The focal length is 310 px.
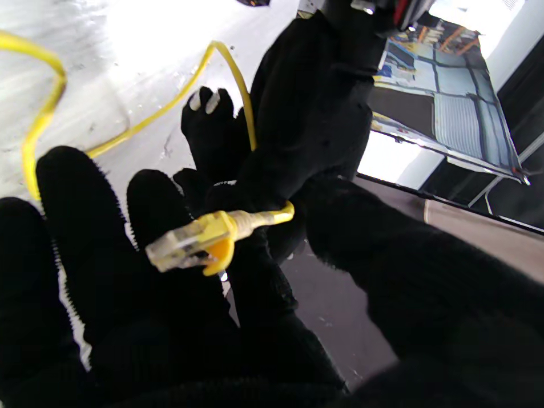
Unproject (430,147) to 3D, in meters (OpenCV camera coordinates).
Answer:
(0.785, -0.284, 1.660)

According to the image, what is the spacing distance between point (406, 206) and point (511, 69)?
4.061 m

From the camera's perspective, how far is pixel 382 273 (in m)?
0.067

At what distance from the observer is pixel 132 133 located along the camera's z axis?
26.4 centimetres

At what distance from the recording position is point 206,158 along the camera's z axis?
18.2cm

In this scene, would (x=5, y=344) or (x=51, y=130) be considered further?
(x=51, y=130)

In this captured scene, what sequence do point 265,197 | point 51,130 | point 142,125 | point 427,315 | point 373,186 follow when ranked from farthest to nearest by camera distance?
point 373,186
point 142,125
point 51,130
point 265,197
point 427,315

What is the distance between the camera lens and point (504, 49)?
3818 mm

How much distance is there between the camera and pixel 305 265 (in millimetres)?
801

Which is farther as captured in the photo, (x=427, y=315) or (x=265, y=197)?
(x=265, y=197)

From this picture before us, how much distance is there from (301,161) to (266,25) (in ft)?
1.587

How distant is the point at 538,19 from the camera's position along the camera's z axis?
3.576m

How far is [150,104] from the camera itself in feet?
0.899

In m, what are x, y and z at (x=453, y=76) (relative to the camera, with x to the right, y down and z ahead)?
(1.190, -0.847, 2.199)

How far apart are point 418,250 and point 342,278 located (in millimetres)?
762

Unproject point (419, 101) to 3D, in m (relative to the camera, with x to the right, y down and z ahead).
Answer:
(0.859, -0.604, 1.937)

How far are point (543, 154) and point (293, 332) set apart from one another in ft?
16.421

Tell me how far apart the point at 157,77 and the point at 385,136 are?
61.64 inches

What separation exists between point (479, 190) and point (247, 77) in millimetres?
4894

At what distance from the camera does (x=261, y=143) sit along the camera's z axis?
15.3 centimetres

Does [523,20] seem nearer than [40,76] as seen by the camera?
No

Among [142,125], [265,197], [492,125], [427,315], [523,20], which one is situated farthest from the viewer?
[523,20]

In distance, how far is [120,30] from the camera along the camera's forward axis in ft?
0.666
